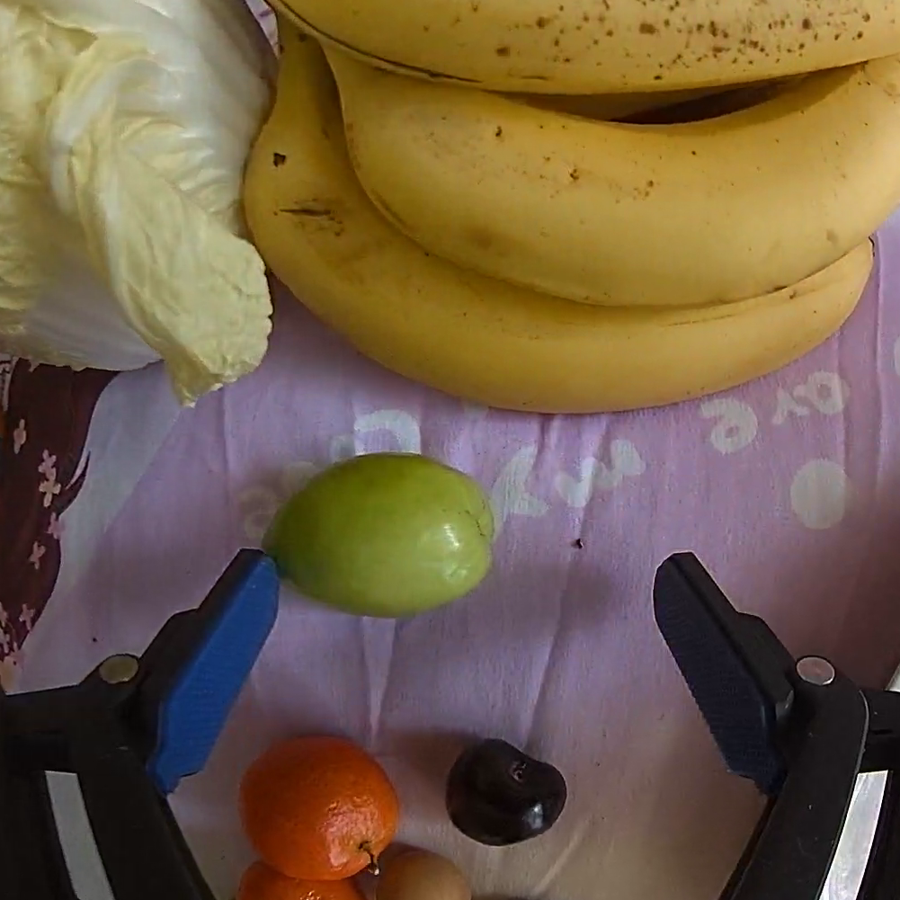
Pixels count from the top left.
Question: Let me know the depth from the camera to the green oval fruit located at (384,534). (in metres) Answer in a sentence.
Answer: From the viewpoint of this photo, the green oval fruit located at (384,534) is 0.111 metres away.

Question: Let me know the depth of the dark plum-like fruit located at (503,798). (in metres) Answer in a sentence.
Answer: From the viewpoint of this photo, the dark plum-like fruit located at (503,798) is 0.106 metres away.

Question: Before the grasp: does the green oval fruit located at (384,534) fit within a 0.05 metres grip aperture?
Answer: Yep

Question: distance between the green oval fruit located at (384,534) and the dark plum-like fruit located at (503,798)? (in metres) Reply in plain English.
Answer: Straight-line distance, the green oval fruit located at (384,534) to the dark plum-like fruit located at (503,798): 0.071 metres.

